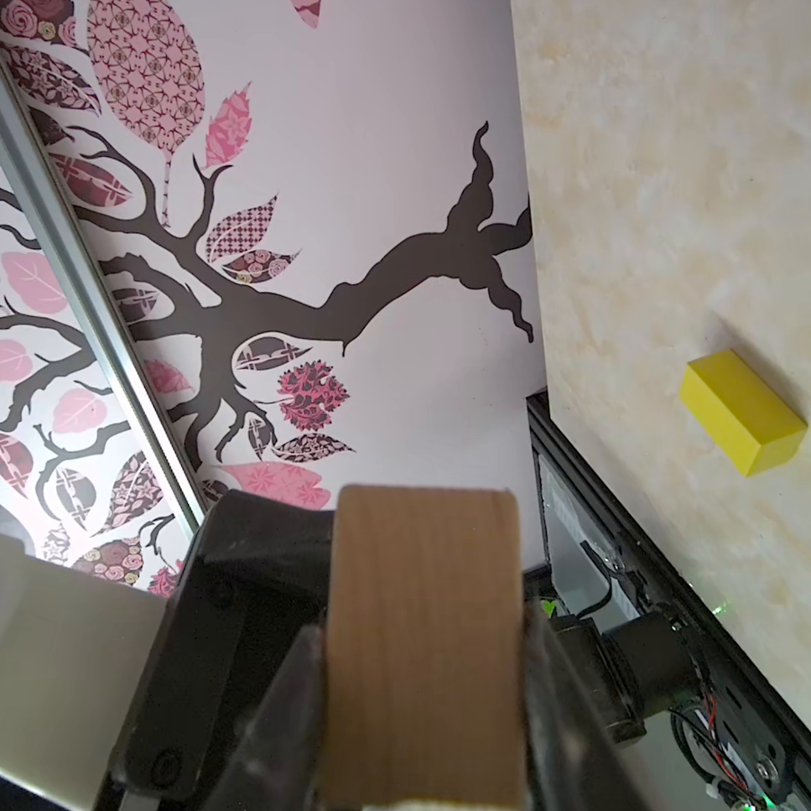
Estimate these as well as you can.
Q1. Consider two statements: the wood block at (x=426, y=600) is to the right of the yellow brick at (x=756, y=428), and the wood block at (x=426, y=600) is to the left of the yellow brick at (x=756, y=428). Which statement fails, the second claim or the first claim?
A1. The first claim.

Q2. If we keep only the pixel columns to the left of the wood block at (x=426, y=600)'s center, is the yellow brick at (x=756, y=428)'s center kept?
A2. No.

